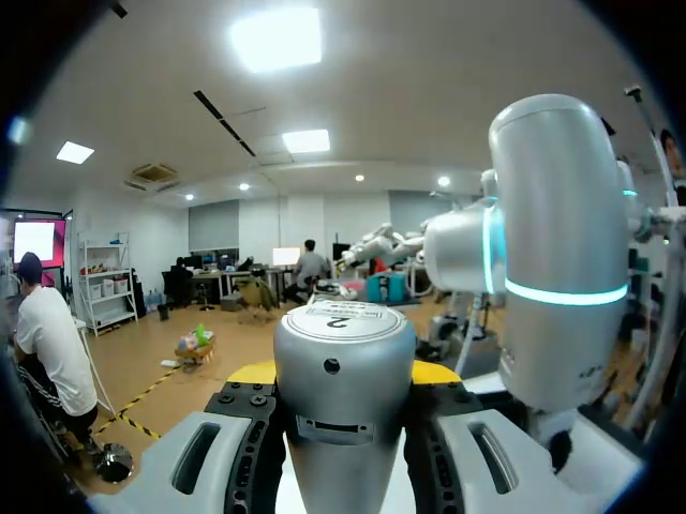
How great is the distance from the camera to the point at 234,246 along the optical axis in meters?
4.657

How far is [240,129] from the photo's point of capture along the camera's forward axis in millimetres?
2152

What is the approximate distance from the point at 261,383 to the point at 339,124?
2.922 m

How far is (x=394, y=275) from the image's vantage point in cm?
141.5

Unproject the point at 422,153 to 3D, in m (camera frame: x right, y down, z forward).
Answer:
(1.191, -1.792, 3.199)

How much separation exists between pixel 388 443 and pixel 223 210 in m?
5.546

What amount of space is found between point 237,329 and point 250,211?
2759 mm

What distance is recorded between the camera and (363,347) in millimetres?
63

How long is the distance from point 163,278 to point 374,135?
509.5cm

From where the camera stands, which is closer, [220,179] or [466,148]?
[466,148]

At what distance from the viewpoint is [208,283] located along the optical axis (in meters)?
4.361

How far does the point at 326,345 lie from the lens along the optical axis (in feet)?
0.207

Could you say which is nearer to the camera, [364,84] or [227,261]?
[364,84]

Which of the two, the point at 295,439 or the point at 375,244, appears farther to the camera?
the point at 375,244

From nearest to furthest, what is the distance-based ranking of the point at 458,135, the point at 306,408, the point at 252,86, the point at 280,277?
1. the point at 306,408
2. the point at 252,86
3. the point at 458,135
4. the point at 280,277

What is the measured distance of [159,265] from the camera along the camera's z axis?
3.752 metres

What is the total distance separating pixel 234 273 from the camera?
14.185 ft

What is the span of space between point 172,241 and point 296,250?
10.323 ft

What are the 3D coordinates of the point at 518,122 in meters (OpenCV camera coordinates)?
(0.092, -0.077, 0.078)

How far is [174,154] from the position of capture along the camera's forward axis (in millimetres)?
2233

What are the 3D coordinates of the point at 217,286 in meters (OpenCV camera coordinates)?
(-2.903, 0.473, 4.406)

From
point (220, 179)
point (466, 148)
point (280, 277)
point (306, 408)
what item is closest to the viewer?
point (306, 408)

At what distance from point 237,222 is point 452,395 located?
533.5 cm
